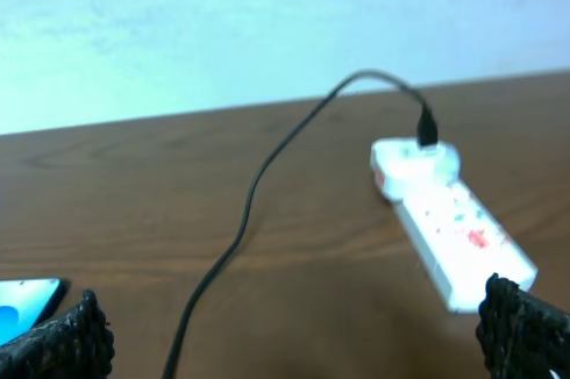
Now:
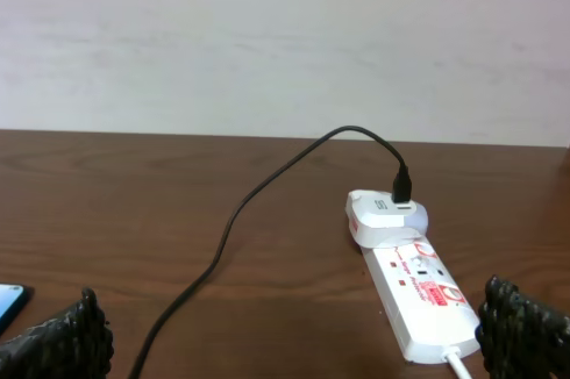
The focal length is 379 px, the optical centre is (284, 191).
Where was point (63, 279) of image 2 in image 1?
[96, 268]
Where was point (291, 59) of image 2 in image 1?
[294, 15]
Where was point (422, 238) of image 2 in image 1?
[456, 181]
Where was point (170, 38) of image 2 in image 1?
[166, 13]
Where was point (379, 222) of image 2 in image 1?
[407, 171]
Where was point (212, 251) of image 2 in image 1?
[237, 223]
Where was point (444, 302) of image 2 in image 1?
[487, 244]
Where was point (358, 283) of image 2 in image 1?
[392, 236]
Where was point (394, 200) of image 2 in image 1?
[420, 145]
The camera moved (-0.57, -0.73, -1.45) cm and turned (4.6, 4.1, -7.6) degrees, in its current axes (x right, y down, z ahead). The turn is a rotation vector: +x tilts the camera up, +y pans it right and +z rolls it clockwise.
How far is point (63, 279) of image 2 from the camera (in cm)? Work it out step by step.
Same point in image 1: (96, 268)
Lens distortion: small
Corrected for the turn = (96, 268) rotated by (-4.6, -4.1, 7.6) degrees = (46, 275)
Disparity in x = 46 - 63 = -17 px
Pixels from centre = 46 - 284 = -238 px
Depth = (focal length * move right - pixels from centre * move ahead) / disparity = (379 * (-0.57) - (-238) * (-1.45)) / (-17) = (-216.03 - 345.1) / (-17) = -561.13 / (-17) = 33.0 cm
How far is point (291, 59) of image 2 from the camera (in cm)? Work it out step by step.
Same point in image 1: (294, 15)
Lens distortion: small
Corrected for the turn = (294, 15) rotated by (-4.6, -4.1, 7.6) degrees = (287, 52)
Disparity in y = 52 - 59 = -7 px, too small to triangulate
Estimated depth: about 57.0 cm
